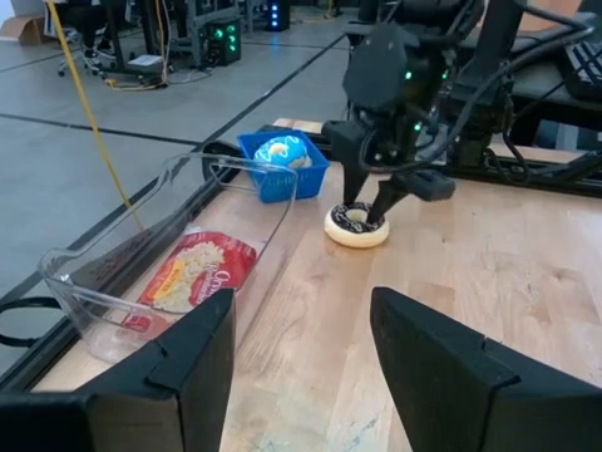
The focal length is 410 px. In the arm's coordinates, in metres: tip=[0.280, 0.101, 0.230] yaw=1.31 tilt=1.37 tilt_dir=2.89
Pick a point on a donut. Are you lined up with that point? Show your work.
Donut: pixel (349, 230)
Going straight down, the gripper lands: below the image
Error right in the image ≈ 0.090 m
Error up in the image ≈ 0.354 m
Image right, in the arm's axes = (cos(yaw), sin(yaw)) = (cos(1.31), sin(1.31)) = (0.258, 0.966)
Image up, in the arm's axes = (-sin(yaw), cos(yaw)) = (-0.966, 0.258)
Move = error right × image right + error up × image up = 0.090 × (0.258, 0.966) + 0.354 × (-0.966, 0.258) = (-0.319, 0.178) m
New position = tip + move = (0.280, 0.101) + (-0.319, 0.178) = (-0.039, 0.279) m
Distance to move = √((-0.319)² + 0.178²) = 0.365 m
Lined up (within 0.02 m)? 0.365 ≥ 0.02, so no
